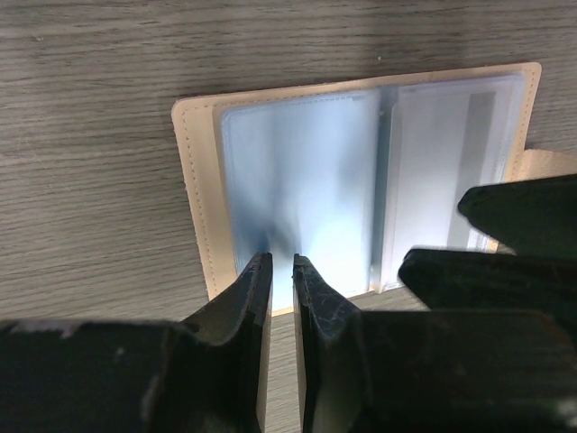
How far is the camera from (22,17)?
0.322ft

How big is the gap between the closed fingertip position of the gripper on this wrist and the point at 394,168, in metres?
0.06

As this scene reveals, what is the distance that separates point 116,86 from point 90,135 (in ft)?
0.06

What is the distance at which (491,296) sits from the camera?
85 millimetres

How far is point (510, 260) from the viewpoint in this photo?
84 millimetres

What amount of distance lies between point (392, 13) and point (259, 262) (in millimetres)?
103

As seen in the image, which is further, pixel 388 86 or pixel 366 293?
pixel 366 293

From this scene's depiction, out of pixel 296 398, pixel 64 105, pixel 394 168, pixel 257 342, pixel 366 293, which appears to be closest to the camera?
pixel 257 342

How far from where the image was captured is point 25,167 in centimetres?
11.4

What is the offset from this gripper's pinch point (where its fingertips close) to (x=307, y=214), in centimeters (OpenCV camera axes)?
(1.1, -2.0, 0.0)

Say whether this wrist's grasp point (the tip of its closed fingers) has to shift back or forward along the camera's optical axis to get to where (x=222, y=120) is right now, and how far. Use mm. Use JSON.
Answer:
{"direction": "back", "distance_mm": 25}

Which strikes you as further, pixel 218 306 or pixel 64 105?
pixel 64 105

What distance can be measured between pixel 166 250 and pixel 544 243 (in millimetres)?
136

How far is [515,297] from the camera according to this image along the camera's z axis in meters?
0.08

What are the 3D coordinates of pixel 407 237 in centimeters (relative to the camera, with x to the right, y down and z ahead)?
(5.7, 0.9, 16.9)

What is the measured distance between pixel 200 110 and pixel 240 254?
2.35 inches

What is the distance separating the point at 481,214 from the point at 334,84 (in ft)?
0.24

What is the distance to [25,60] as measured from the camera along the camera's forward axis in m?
0.10

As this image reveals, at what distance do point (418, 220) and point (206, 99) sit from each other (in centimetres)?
10.9

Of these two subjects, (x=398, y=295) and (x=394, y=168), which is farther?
(x=398, y=295)

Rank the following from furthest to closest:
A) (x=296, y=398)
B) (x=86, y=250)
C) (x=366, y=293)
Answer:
1. (x=296, y=398)
2. (x=366, y=293)
3. (x=86, y=250)

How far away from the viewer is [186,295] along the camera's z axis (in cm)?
15.2

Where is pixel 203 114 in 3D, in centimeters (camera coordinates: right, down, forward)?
(-3.0, -3.6, 12.2)

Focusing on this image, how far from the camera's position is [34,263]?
5.01 inches

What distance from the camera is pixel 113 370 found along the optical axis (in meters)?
0.03

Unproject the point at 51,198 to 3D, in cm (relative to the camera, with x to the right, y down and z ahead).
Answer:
(-8.1, -0.7, 12.0)

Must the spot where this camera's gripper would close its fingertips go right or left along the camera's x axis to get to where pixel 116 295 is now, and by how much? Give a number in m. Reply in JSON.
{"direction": "left", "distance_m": 0.067}
